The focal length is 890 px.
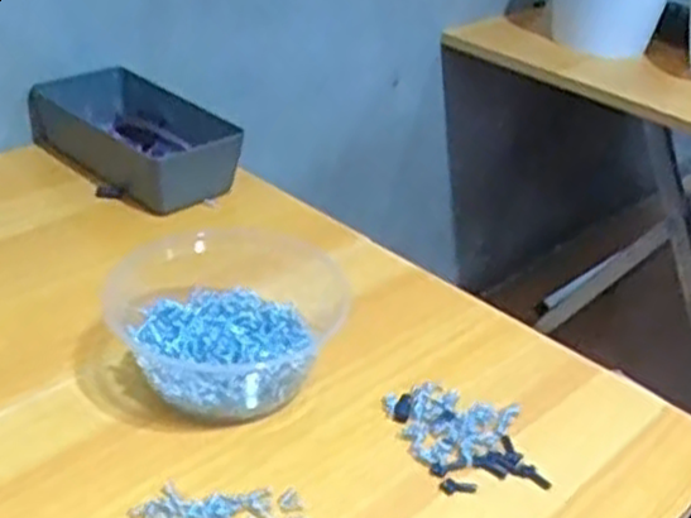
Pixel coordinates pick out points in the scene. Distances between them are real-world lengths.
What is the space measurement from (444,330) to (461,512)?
0.157 meters

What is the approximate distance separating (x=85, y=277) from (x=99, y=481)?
0.619ft

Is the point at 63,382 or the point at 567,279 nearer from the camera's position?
the point at 63,382

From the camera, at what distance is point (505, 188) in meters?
1.276

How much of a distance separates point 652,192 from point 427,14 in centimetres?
36.4

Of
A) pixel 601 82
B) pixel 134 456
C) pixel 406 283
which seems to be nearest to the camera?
pixel 134 456

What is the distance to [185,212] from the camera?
0.677 m

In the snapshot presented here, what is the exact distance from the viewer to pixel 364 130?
3.589 ft

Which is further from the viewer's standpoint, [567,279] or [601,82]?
[567,279]

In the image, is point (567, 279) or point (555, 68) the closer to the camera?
point (555, 68)

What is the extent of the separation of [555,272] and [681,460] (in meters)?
0.884

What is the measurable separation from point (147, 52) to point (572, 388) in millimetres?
497

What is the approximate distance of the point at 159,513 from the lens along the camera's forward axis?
43.8 centimetres

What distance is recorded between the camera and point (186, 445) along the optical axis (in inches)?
18.95

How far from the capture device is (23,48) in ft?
2.356

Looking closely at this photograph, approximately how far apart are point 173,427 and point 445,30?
0.763 metres

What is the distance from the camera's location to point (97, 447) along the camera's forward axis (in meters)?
0.471

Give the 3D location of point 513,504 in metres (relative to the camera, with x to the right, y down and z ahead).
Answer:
(0.088, 0.129, 0.467)

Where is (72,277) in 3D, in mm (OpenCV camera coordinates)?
(-183, 12, 603)

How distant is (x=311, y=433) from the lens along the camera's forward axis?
505 millimetres

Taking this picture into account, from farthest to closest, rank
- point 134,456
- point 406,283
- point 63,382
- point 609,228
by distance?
point 609,228, point 406,283, point 63,382, point 134,456

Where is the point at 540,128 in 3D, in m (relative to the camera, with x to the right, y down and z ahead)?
(0.251, -0.168, 1.147)

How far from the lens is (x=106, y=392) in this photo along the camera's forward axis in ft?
1.682
